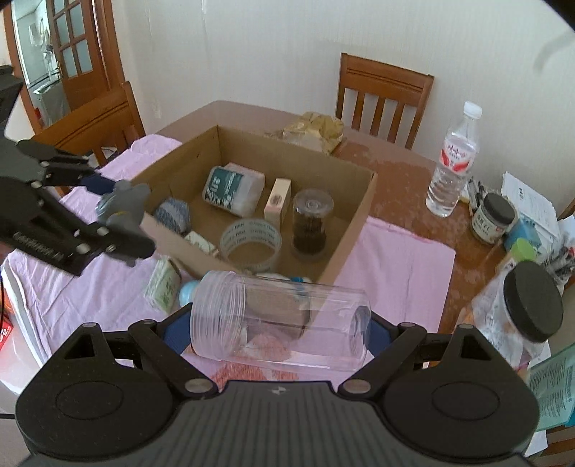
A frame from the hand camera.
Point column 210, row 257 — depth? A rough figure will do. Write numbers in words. Twenty-five centimetres.
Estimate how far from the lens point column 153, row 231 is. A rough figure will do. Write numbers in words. Thirty centimetres.
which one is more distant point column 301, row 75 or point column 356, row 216 Point column 301, row 75.
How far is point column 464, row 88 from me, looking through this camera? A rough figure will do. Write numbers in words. Seventy-one centimetres.
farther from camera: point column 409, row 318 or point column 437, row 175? Point column 437, row 175.
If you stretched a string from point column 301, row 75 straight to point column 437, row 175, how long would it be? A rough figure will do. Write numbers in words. Ninety-four centimetres.
